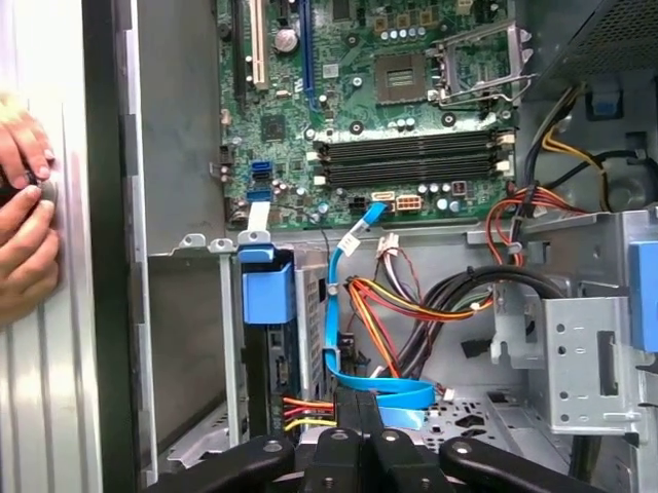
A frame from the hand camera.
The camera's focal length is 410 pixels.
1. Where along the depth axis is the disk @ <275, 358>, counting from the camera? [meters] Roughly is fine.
0.21
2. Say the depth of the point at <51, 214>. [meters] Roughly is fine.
0.40
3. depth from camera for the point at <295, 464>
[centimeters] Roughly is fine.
10
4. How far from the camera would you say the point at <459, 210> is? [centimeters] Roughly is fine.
33
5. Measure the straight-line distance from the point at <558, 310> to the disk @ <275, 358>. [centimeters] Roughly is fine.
14
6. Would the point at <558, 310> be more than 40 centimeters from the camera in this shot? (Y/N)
N
